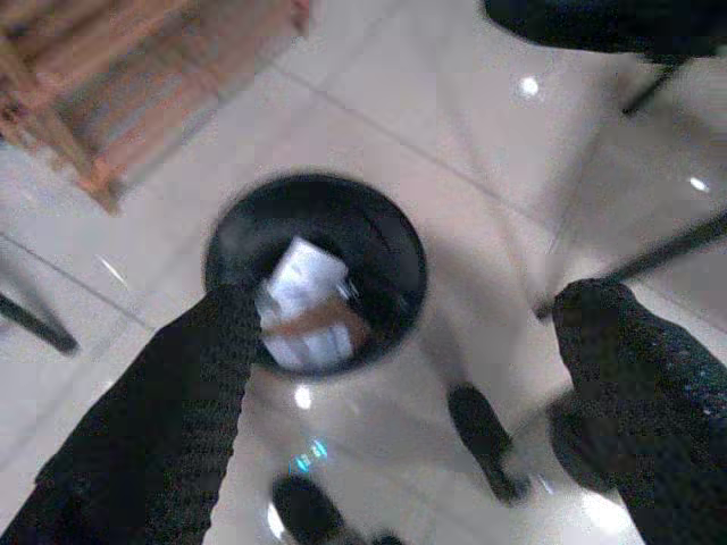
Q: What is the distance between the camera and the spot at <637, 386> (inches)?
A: 2.9 inches
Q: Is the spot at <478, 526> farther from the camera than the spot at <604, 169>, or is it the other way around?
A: The spot at <604, 169>
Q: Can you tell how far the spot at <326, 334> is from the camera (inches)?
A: 25.0 inches
